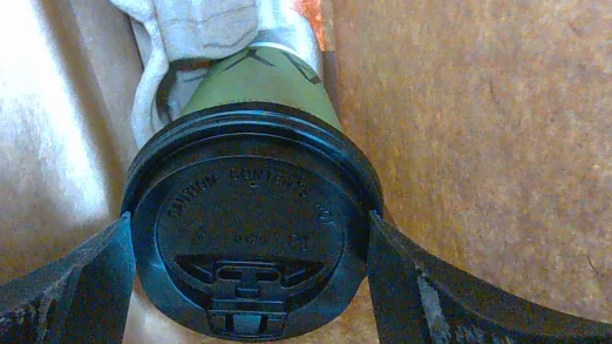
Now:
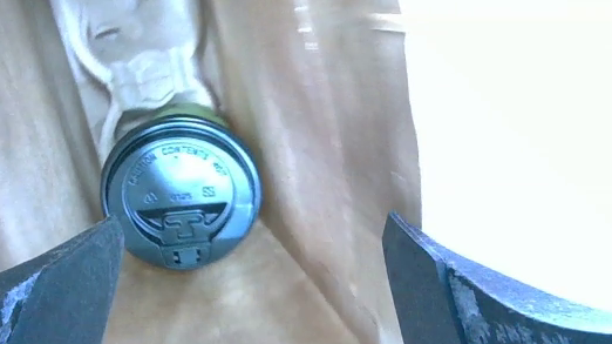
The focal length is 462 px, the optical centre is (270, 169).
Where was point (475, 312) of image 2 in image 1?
on the gripper
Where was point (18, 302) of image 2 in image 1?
on the gripper
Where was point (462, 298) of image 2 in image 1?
on the gripper
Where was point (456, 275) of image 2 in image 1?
on the gripper
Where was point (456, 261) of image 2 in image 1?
on the gripper
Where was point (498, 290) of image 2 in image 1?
on the gripper
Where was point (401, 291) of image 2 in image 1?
on the gripper
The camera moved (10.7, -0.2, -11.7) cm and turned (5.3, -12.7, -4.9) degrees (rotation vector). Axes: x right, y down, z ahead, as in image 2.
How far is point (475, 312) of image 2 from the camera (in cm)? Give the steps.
In image 1: it moves with the camera, so can't triangulate
Depth ≈ 8.4 cm
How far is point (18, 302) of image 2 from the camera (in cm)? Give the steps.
In image 1: it moves with the camera, so can't triangulate
Depth ≈ 8.8 cm
